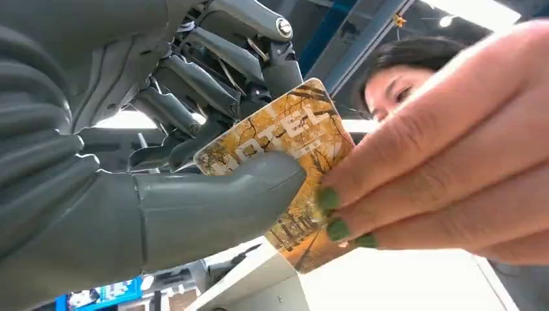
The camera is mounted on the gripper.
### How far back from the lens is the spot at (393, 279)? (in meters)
0.209 m

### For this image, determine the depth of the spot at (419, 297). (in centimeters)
21.0 cm

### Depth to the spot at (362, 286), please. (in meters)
0.198 m

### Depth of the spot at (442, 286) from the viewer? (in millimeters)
222 mm

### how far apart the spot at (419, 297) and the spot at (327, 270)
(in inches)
3.1 in

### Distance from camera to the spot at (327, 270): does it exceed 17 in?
no

